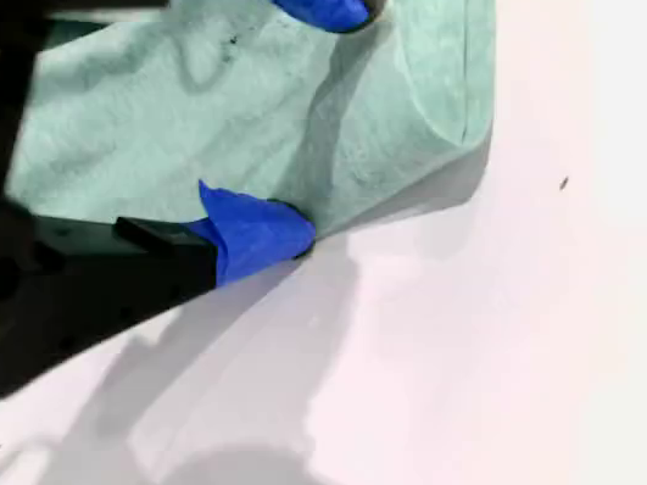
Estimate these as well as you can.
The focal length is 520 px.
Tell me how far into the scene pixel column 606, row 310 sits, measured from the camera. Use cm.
10.9 centimetres
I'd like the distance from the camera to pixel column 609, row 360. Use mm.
106 millimetres
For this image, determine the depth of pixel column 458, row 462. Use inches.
4.5 inches
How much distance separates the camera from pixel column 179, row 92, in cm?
15.9 centimetres
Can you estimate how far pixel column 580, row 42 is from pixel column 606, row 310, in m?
0.074 metres
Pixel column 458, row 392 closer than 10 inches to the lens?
yes
